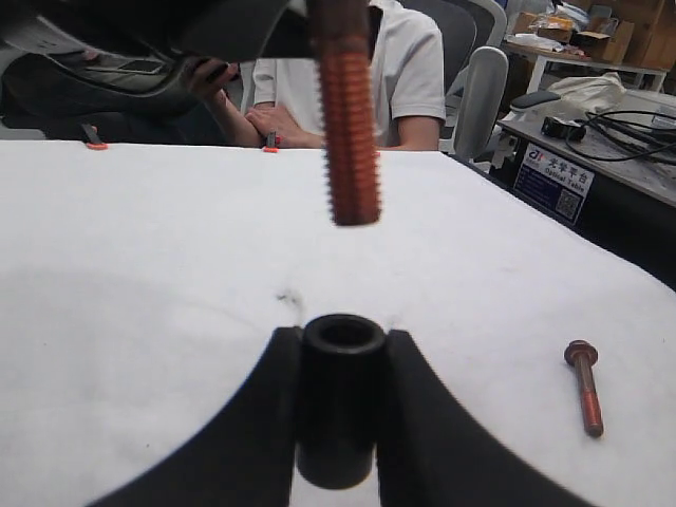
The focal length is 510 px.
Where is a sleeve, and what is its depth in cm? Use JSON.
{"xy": [418, 95], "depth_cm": 101.0}
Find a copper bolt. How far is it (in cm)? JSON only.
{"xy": [581, 354], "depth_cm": 33.8}
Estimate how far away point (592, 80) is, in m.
3.198
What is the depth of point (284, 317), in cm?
34.4
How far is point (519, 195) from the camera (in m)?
0.728
